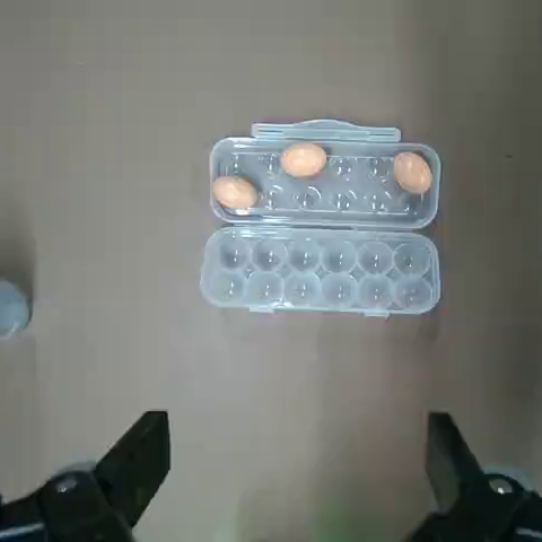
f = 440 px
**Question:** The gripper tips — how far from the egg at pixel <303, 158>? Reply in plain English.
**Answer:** I'd put it at 44.9 cm.

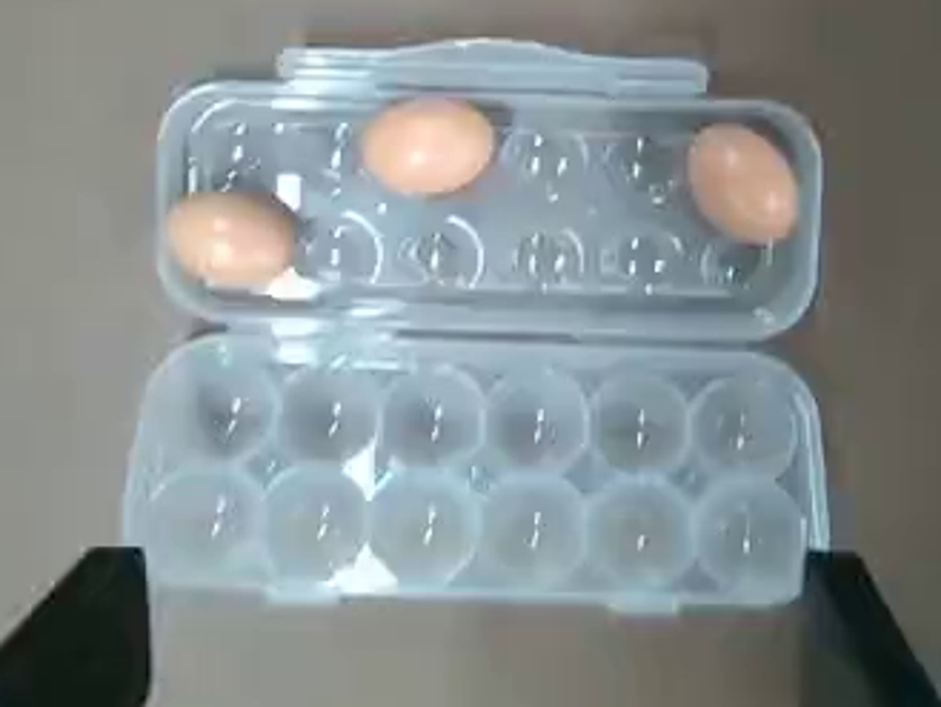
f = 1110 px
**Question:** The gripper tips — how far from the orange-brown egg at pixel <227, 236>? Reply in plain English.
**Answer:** I'd put it at 35.4 cm.

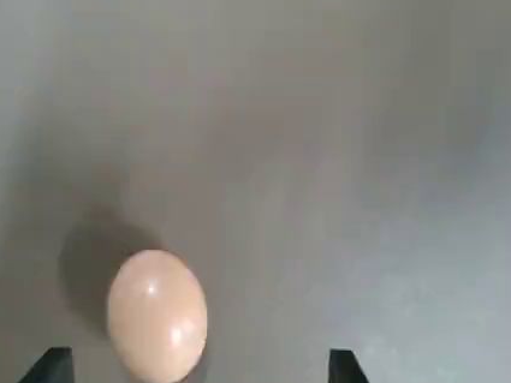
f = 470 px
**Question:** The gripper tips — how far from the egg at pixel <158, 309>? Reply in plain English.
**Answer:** I'd put it at 2.7 cm.

